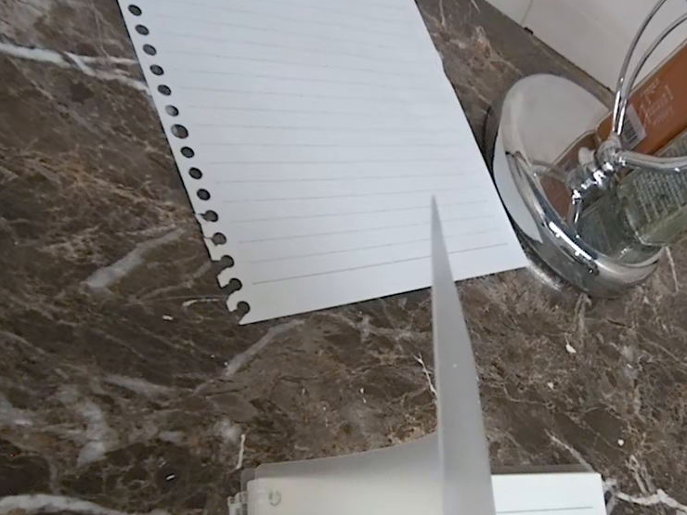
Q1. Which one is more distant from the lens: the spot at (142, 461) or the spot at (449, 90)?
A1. spot at (449, 90)

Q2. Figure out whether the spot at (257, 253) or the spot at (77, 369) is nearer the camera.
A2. spot at (77, 369)

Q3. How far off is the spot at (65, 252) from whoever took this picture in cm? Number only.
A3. 23.8

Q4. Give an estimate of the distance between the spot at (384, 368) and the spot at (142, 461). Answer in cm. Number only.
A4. 10.4

